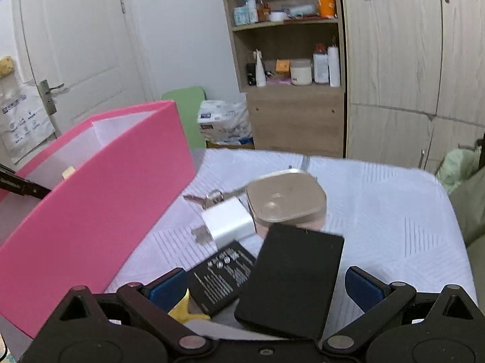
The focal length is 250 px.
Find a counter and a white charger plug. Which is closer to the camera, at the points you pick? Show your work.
Counter: pixel (387, 209), depth ≈ 23.7 cm
White charger plug: pixel (226, 226), depth ≈ 21.5 cm
Compare the depths: 21.5 < 23.7
Closer to the camera: white charger plug
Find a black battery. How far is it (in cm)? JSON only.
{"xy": [222, 276], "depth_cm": 19.2}
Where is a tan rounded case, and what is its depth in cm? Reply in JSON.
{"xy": [286, 199], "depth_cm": 22.5}
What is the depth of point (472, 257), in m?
0.254
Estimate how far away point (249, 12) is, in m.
0.827
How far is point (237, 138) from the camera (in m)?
1.366
